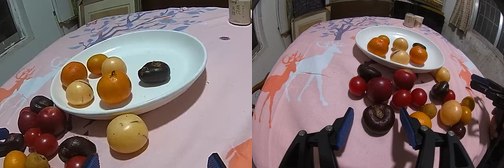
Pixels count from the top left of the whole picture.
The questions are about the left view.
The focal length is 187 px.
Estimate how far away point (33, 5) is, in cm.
111.2
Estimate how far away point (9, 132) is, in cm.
21.5
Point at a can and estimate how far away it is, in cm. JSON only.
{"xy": [239, 8], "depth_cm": 41.6}
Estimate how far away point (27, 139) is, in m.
0.200
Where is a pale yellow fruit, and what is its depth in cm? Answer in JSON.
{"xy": [127, 133], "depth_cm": 17.5}
